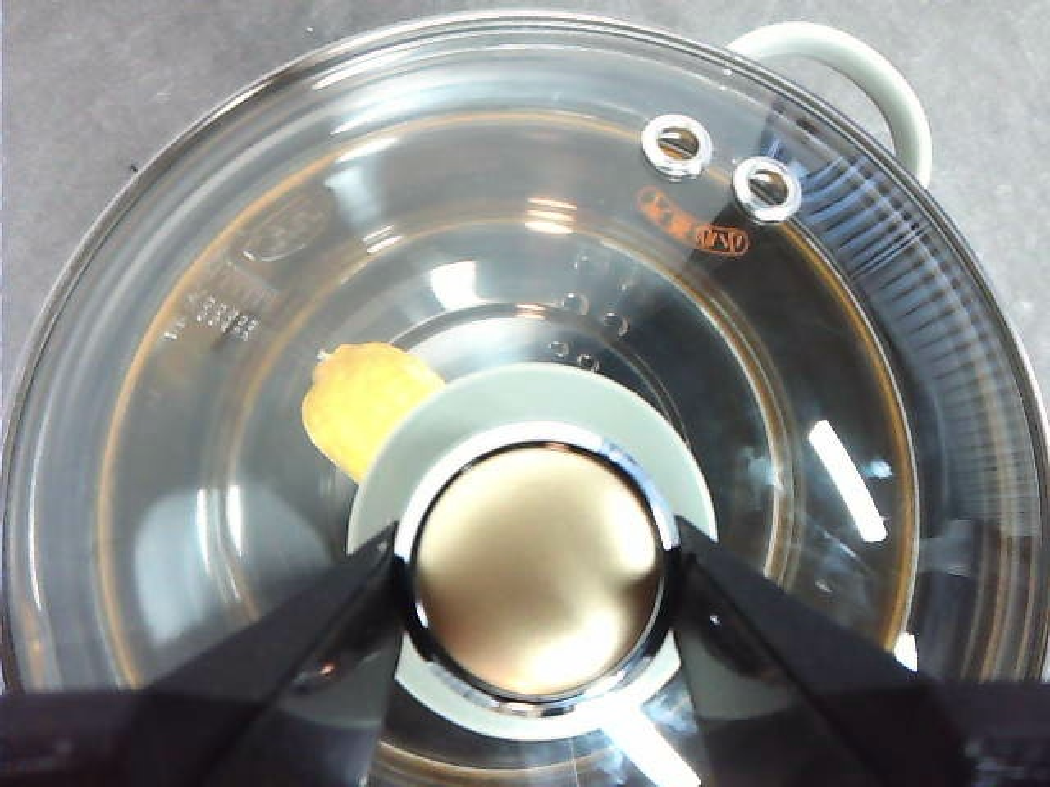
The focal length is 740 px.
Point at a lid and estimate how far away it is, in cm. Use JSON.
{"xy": [432, 205], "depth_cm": 20.5}
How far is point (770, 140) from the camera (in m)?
0.187
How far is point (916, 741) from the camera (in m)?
0.060
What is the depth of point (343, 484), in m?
0.253
